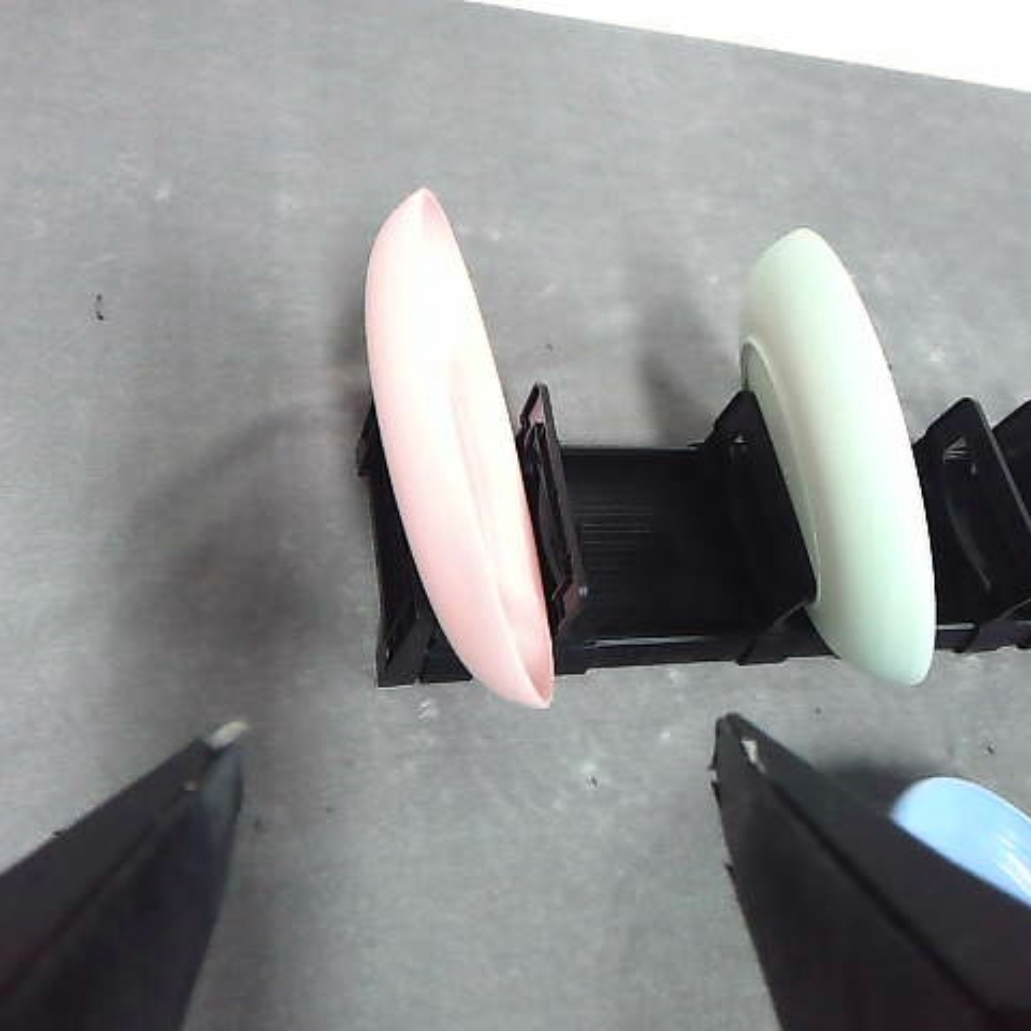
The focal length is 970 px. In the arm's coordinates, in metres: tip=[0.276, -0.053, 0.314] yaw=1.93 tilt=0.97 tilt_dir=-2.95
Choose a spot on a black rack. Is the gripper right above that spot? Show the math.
Black rack: at (671, 548)
Spot straight below the gripper: (298, 1029)
Error right in the image ~ 0.163 m
Error up in the image ~ 0.215 m
Image right, in the arm's axes = (cos(yaw), sin(yaw)) = (cos(1.93), sin(1.93)) = (-0.352, 0.936)
Image up, in the arm's axes = (-sin(yaw), cos(yaw)) = (-0.936, -0.352)
Move = error right * image right + error up * image up = 0.163 * (-0.352, 0.936) + 0.215 * (-0.936, -0.352) = (-0.259, 0.077) m
Goal = tip + move = (0.276, -0.053) + (-0.259, 0.077) = (0.017, 0.024) m
Distance to move = sqrt((-0.259)**2 + 0.077**2) = 0.270 m
Lined up (within 0.02 m)? 0.270 >= 0.02, so no
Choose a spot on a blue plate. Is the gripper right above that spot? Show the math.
Blue plate: at (982, 832)
Spot straight below the gripper: (298, 1029)
Error right in the image ~ 0.300 m
Error up in the image ~ 0.084 m
Image right, in the arm's axes = (cos(yaw), sin(yaw)) = (cos(1.93), sin(1.93)) = (-0.352, 0.936)
Image up, in the arm's axes = (-sin(yaw), cos(yaw)) = (-0.936, -0.352)
Move = error right * image right + error up * image up = 0.300 * (-0.352, 0.936) + 0.084 * (-0.936, -0.352) = (-0.184, 0.251) m
Goal = tip + move = (0.276, -0.053) + (-0.184, 0.251) = (0.092, 0.198) m
Distance to move = sqrt((-0.184)**2 + 0.251**2) = 0.311 m
Lined up (within 0.02 m)? 0.311 >= 0.02, so no
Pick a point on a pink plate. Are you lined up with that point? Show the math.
Pink plate: at (437, 391)
Spot straight below the gripper: (298, 1029)
Error right in the image ~ 0.010 m
Error up in the image ~ 0.147 m
Image right, in the arm's axes = (cos(yaw), sin(yaw)) = (cos(1.93), sin(1.93)) = (-0.352, 0.936)
Image up, in the arm's axes = (-sin(yaw), cos(yaw)) = (-0.936, -0.352)
Move = error right * image right + error up * image up = 0.010 * (-0.352, 0.936) + 0.147 * (-0.936, -0.352) = (-0.141, -0.042) m
Goal = tip + move = (0.276, -0.053) + (-0.141, -0.042) = (0.135, -0.095) m
Distance to move = sqrt((-0.141)**2 + (-0.042)**2) = 0.147 m
Lined up (within 0.02 m)? 0.147 >= 0.02, so no
